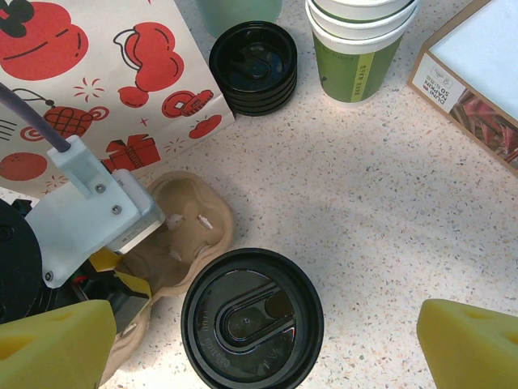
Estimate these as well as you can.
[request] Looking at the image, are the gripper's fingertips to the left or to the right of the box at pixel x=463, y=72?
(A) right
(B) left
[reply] B
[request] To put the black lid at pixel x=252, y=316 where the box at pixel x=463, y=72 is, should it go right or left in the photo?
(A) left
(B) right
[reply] B
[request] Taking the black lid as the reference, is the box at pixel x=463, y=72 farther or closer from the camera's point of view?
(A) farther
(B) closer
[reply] A
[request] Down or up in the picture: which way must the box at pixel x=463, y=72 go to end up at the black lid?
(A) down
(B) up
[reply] A
